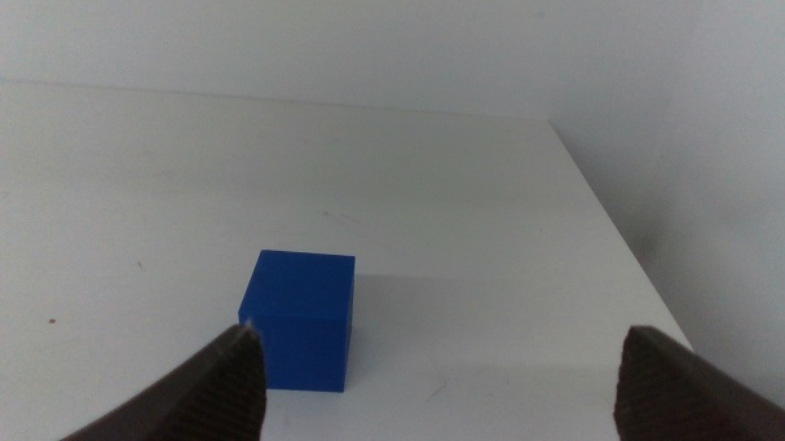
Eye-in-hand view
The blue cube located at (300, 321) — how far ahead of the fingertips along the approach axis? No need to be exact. 13 centimetres
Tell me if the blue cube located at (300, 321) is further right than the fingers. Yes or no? no
